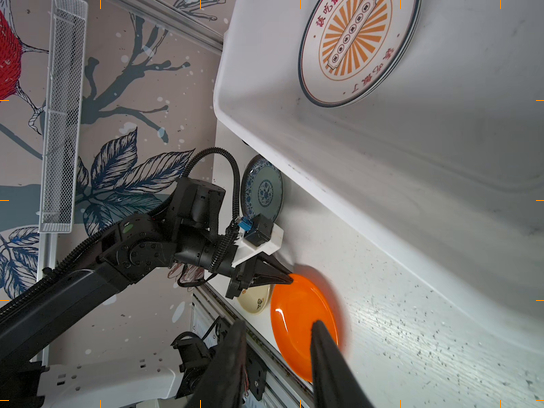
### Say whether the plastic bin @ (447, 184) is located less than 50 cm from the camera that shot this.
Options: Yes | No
Yes

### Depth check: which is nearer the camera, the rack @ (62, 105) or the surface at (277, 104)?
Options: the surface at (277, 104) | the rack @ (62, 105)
the surface at (277, 104)

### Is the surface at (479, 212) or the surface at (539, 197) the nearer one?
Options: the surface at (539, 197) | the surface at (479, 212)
the surface at (539, 197)

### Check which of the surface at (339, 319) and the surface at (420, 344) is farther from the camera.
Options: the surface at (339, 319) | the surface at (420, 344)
the surface at (339, 319)

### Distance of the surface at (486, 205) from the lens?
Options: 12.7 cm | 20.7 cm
20.7 cm

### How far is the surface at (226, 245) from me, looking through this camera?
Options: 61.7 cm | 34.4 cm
34.4 cm

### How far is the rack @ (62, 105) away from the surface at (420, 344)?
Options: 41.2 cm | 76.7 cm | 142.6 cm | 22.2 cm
76.7 cm

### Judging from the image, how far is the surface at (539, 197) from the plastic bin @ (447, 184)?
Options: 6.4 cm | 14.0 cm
6.4 cm

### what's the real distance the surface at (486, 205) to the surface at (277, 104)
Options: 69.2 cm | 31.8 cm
31.8 cm

